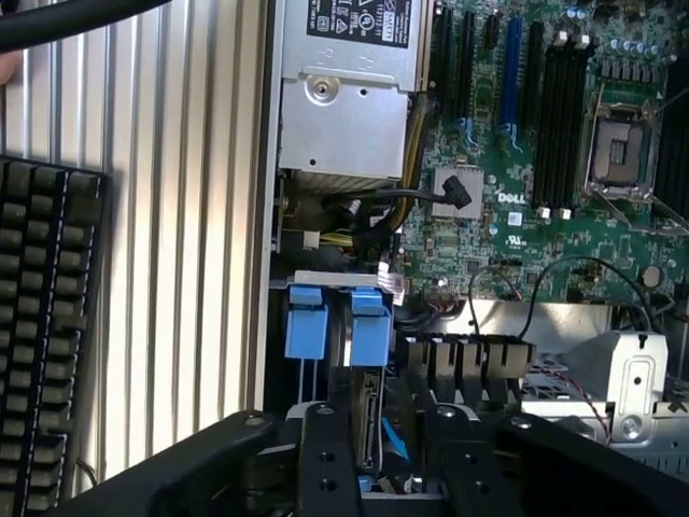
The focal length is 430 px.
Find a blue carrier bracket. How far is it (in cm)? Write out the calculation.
Location: (307, 318)
Opposite edges: (304, 359), (309, 287)
Apparent size = √((309 - 304)² + (359 - 287)²) = 72 px
Real size ≈ 4.0 cm
Depth = focal length · real size / apparent size = 430 · 4.0 / 72 = 23.9 cm
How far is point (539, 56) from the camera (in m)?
0.369
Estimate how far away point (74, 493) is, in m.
0.376
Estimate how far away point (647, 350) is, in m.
0.324
